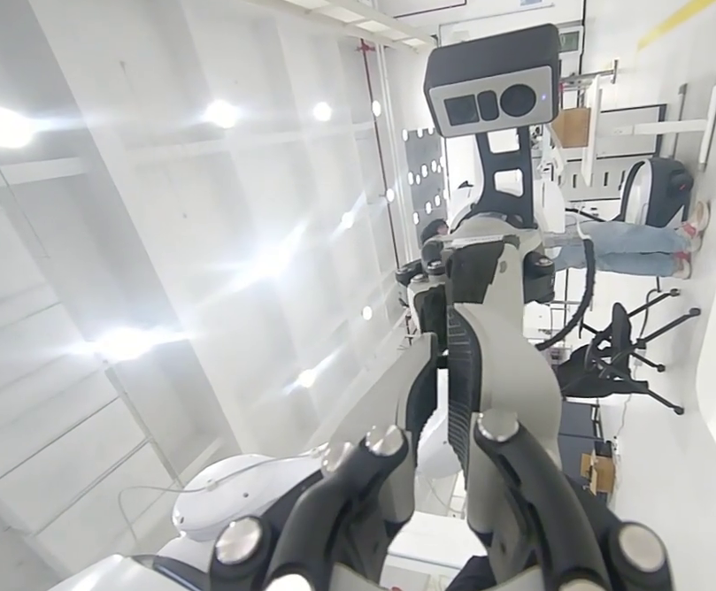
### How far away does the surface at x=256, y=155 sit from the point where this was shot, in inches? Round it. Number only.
195

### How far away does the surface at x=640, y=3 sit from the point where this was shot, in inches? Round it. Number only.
140

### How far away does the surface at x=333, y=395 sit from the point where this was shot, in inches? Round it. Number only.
225

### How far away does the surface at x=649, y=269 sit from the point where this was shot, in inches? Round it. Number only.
83

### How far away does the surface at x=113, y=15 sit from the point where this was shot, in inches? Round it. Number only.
170

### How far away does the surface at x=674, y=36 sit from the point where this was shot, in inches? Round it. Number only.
103

